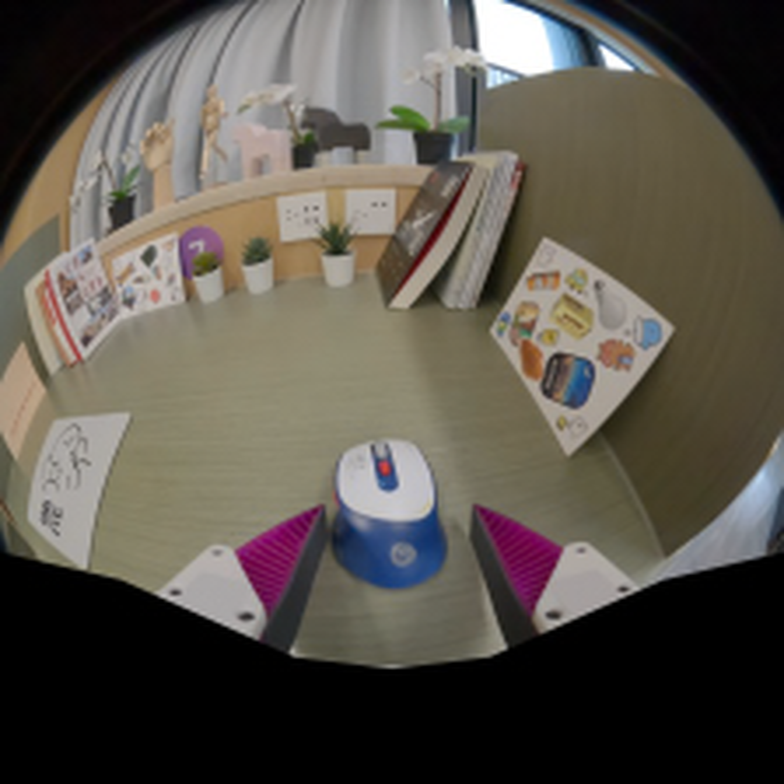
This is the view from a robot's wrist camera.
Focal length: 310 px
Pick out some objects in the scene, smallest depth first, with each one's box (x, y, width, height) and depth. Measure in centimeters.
1. blue and white mouse: [332, 438, 116, 150]; 15.7 cm
2. white paper with drawing: [490, 238, 186, 217]; 24.8 cm
3. book: [378, 161, 108, 147]; 35.8 cm
4. book: [458, 161, 67, 147]; 41.4 cm
5. book: [434, 150, 84, 158]; 42.0 cm
6. purple round disc: [178, 228, 46, 52]; 44.2 cm
7. small potted succulent: [192, 252, 32, 52]; 44.9 cm
8. white power outlet: [276, 192, 53, 50]; 45.6 cm
9. small potted succulent: [315, 220, 42, 67]; 45.8 cm
10. small potted succulent: [242, 238, 31, 56]; 45.8 cm
11. white power outlet: [346, 189, 50, 45]; 47.3 cm

